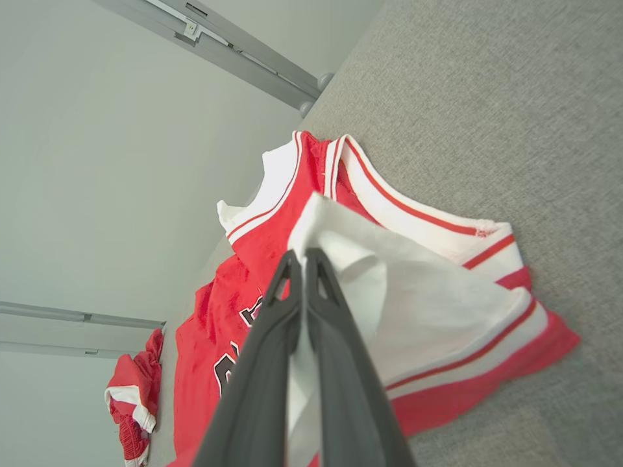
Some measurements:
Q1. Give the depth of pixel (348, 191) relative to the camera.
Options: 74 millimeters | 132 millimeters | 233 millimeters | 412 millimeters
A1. 233 millimeters

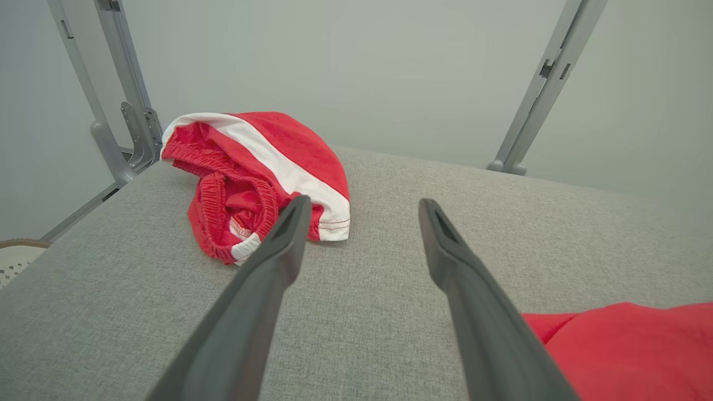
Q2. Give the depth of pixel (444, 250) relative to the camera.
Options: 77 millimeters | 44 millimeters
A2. 77 millimeters

